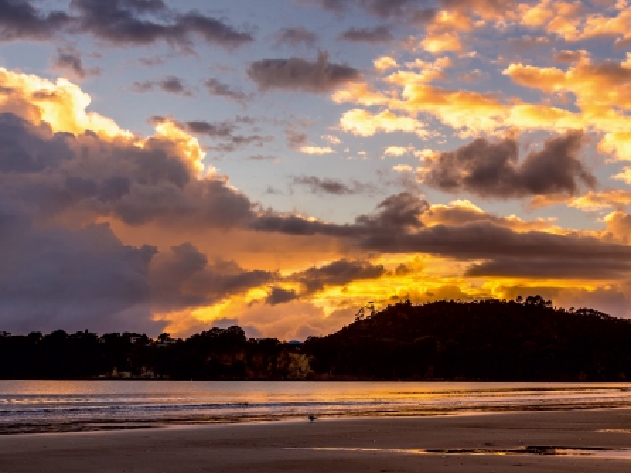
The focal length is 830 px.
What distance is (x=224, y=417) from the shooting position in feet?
140

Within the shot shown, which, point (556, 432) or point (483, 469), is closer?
point (483, 469)

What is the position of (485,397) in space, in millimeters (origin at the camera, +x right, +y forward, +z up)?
(15658, 74012, -14795)

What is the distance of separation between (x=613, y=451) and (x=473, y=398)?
50.6 meters

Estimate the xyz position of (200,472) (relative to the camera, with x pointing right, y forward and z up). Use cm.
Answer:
(-243, 1738, -499)

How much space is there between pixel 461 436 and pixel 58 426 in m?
16.7

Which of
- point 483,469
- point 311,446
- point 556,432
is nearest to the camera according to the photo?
point 483,469

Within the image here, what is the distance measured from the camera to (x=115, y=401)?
6586cm

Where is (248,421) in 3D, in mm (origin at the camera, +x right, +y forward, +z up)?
(-3059, 37629, -8478)

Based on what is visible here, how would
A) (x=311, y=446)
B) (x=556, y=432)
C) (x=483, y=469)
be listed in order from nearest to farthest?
(x=483, y=469) → (x=311, y=446) → (x=556, y=432)

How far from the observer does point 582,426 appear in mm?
30961

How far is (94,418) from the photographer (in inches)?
1602

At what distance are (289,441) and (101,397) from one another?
55978mm

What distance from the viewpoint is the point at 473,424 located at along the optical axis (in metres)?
33.3

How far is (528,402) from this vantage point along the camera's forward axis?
186 feet

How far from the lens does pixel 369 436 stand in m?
27.3

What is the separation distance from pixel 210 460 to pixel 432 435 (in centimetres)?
1012

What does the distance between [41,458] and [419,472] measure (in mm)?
9601

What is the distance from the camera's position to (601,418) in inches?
1445

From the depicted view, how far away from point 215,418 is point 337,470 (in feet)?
81.8

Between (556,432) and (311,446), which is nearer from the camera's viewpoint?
(311,446)

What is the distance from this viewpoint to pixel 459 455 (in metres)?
20.2
